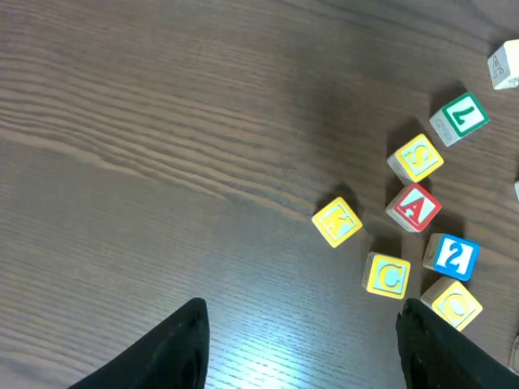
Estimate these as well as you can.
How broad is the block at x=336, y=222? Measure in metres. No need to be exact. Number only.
0.03
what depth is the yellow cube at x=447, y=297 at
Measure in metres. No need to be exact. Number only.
0.27
